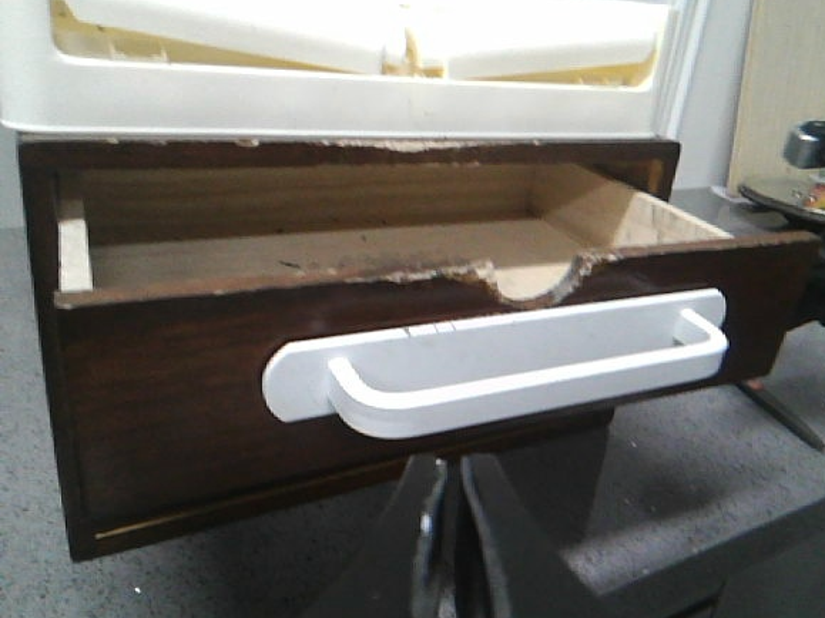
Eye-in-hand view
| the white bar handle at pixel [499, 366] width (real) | 0.038 meters |
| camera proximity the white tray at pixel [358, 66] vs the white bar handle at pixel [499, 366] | The white bar handle |
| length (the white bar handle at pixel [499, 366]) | 0.181 meters |
